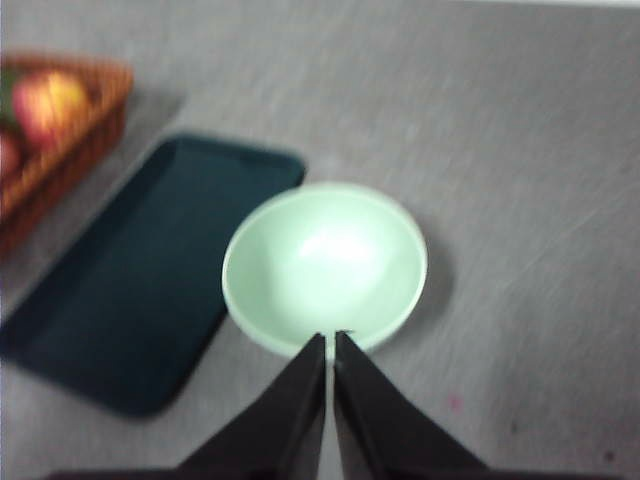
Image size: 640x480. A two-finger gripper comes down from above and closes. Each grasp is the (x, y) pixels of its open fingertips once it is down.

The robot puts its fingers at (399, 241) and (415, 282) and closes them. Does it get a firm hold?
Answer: No

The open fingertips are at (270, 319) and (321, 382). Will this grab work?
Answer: No

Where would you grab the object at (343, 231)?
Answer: [[382, 265], [431, 256]]

